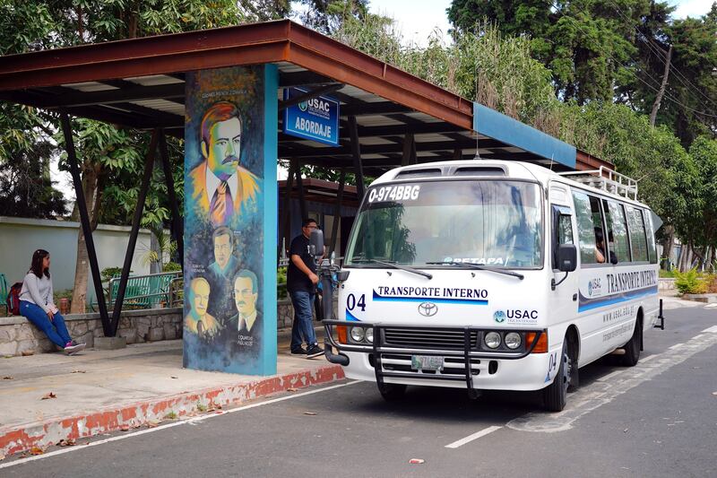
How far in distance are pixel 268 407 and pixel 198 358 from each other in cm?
201

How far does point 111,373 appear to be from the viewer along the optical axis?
10.1 meters

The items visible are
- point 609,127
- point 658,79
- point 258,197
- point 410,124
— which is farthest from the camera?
point 658,79

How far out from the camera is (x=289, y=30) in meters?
9.48

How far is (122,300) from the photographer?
13.2 metres

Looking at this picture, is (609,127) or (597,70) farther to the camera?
(597,70)

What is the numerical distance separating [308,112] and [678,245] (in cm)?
6562

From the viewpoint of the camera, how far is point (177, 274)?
16719mm

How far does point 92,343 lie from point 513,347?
312 inches

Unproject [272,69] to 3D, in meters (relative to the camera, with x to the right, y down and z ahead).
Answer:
(-1.06, -2.11, 10.30)

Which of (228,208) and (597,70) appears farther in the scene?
(597,70)

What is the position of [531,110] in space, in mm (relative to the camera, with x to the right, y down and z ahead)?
(5018, -3708, 23984)

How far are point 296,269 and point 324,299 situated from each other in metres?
0.64

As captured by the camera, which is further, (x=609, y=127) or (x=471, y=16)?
(x=471, y=16)

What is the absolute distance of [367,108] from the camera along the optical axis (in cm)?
1305

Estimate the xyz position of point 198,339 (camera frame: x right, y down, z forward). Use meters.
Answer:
(-2.05, 1.29, 10.65)

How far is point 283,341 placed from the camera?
47.6 feet

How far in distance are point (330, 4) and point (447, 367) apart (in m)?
29.6

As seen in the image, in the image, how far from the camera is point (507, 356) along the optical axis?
774cm

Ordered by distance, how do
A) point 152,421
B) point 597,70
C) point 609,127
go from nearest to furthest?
point 152,421 < point 609,127 < point 597,70

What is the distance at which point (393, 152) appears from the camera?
17672mm

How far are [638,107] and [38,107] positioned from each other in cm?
4574

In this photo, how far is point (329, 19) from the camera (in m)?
36.5
